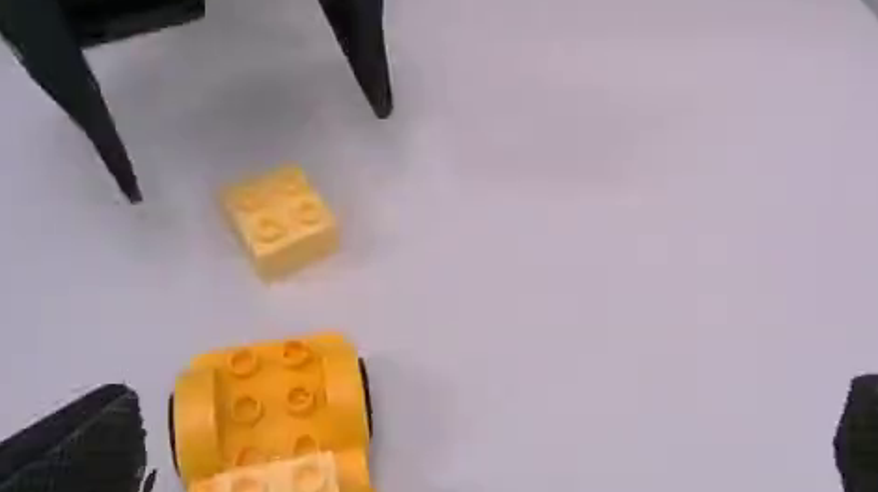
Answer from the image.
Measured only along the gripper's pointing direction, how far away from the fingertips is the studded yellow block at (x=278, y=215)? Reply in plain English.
About 169 mm.
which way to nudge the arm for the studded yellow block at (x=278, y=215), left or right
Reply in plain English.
Hmm, left.
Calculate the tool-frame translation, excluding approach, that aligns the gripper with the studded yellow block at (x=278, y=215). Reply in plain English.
The gripper should go 82 mm left and 70 mm down.
